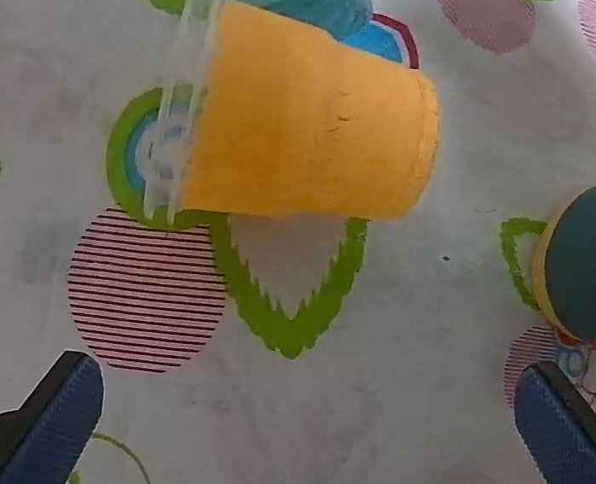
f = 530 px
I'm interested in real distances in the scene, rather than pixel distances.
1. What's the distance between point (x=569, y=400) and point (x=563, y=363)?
117 mm.
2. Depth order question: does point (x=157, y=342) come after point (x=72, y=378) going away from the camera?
Yes.
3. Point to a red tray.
Not in frame.
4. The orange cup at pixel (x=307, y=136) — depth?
138 mm.
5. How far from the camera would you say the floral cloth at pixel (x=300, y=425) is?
179 mm.
